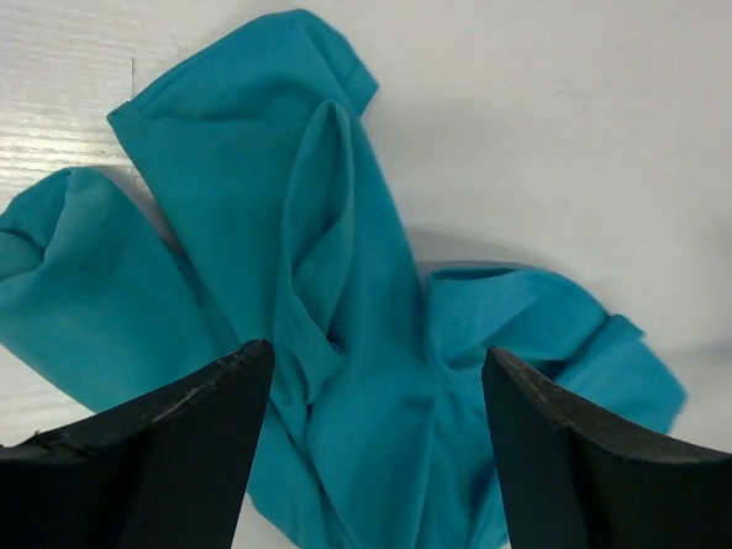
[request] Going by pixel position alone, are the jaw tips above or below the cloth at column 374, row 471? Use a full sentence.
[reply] In the picture, the jaw tips are above the cloth at column 374, row 471.
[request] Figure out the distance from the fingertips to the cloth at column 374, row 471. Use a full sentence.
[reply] From the fingertips, the distance to the cloth at column 374, row 471 comes to 14.1 centimetres.
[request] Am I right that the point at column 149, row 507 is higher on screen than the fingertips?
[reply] No.
